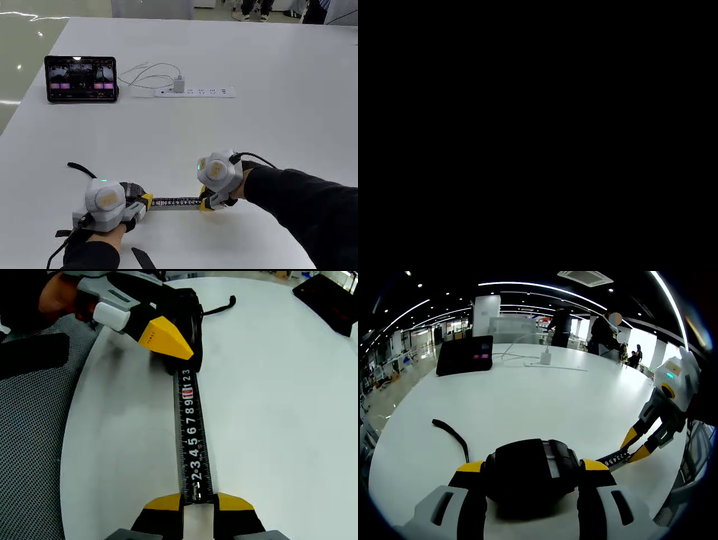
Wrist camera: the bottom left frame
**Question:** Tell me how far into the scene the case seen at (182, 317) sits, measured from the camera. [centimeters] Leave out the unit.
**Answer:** 14.6

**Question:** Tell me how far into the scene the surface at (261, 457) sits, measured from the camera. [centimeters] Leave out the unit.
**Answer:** 13.0

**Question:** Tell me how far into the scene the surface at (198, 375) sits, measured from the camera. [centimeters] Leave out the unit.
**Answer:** 18.7

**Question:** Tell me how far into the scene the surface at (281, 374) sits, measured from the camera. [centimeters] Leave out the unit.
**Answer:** 17.1

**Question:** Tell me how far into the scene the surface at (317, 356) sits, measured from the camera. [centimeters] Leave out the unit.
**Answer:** 18.0

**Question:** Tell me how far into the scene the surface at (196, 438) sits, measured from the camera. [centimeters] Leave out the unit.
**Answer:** 12.6

